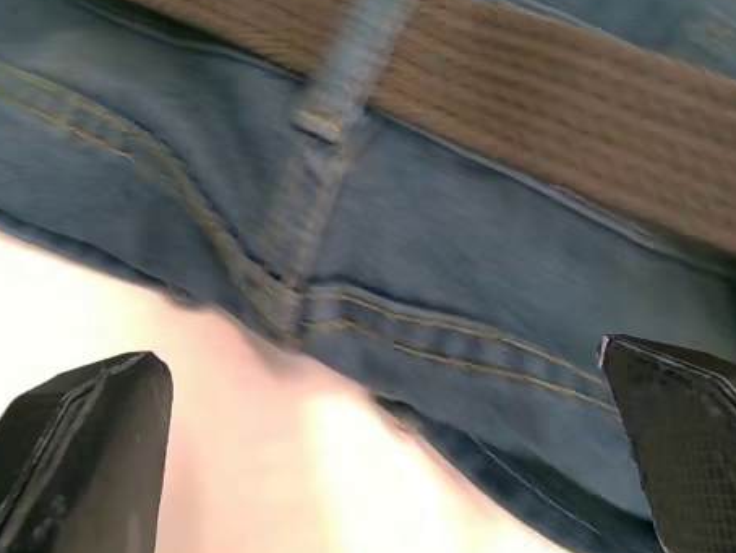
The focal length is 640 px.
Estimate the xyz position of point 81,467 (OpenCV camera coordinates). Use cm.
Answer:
(-3.0, 2.0, 6.3)

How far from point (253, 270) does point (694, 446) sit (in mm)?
96

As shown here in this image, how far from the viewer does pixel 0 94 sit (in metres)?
0.16

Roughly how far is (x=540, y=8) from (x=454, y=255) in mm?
58

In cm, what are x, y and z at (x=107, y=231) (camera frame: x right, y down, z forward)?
(-6.5, -1.1, 15.6)

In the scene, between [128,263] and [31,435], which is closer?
[31,435]

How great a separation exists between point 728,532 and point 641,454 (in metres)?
0.02

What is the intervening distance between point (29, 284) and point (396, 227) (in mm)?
94

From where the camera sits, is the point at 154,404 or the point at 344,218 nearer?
the point at 154,404

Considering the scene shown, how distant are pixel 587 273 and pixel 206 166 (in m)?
0.09

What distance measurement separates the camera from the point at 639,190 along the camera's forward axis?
0.13 meters

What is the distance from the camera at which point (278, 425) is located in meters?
0.15

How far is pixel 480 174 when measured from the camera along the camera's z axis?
140 millimetres

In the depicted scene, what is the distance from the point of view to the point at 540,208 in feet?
0.45

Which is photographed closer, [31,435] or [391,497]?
[31,435]

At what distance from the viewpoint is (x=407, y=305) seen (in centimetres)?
14.5

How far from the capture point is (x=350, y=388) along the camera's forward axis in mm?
155

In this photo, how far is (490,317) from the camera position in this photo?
14.3 cm

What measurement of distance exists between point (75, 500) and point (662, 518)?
0.07 m

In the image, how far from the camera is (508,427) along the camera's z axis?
0.487 feet

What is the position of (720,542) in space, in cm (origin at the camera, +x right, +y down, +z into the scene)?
(4.0, 3.1, 7.2)
